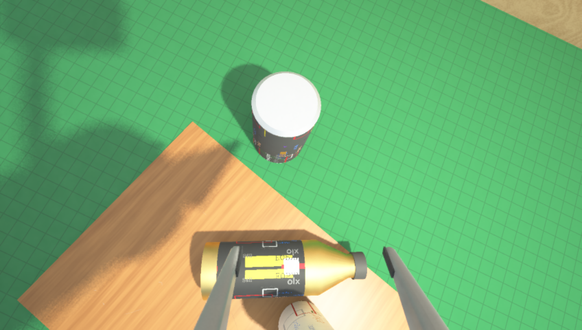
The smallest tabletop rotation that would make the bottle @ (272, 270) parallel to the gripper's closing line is 1 degree.
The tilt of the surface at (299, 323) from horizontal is 90 degrees.
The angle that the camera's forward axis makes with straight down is 13 degrees.
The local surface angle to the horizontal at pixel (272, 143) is 90 degrees.
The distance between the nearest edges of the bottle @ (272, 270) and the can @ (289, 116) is 9.5 centimetres.
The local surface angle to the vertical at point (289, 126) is 90 degrees.
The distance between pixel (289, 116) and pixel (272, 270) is 15.5 centimetres.
